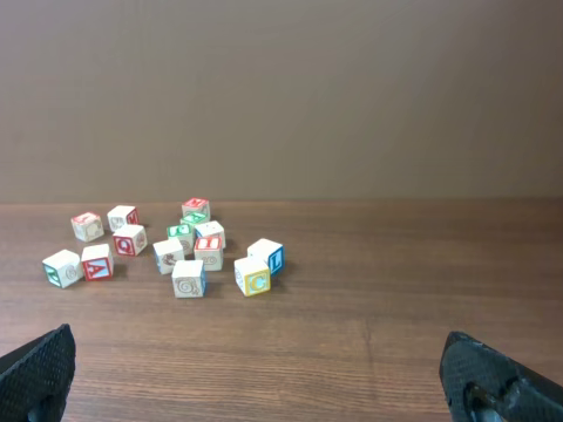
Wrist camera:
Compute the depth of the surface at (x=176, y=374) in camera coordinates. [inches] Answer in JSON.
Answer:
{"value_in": 12.4}
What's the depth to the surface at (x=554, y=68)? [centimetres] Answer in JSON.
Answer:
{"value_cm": 54.5}
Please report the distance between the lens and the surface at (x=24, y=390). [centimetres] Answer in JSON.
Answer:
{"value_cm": 7.2}
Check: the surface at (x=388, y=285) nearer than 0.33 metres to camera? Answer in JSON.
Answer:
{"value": false}
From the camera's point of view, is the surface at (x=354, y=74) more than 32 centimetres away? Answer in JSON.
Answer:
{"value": true}
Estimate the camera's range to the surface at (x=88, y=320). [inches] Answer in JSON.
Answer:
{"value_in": 14.7}
